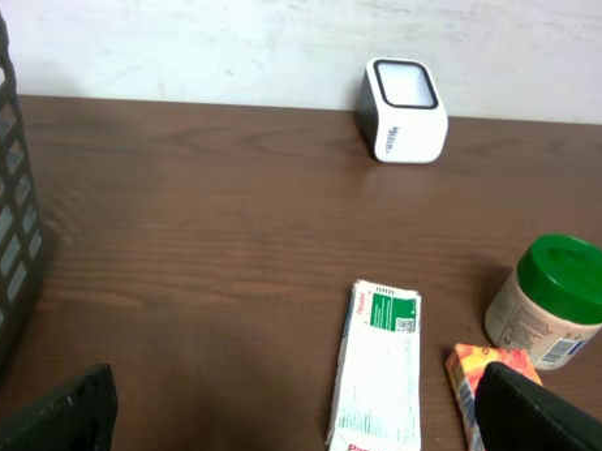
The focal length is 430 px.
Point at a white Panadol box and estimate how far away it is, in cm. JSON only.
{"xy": [375, 415], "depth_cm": 25.6}
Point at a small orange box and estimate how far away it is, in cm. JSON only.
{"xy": [471, 357], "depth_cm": 28.7}
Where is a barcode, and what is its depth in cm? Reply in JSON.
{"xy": [563, 344], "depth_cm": 28.8}
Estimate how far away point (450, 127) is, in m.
0.626
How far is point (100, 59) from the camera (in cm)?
54.2
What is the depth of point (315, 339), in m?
0.320
